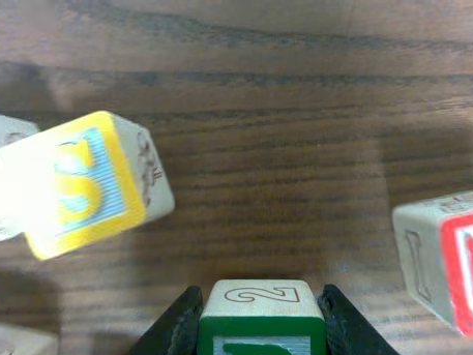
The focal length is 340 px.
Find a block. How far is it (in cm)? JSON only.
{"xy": [261, 325], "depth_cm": 7.8}
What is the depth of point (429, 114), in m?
0.112
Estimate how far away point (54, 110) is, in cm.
11.4
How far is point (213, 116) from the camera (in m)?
0.113
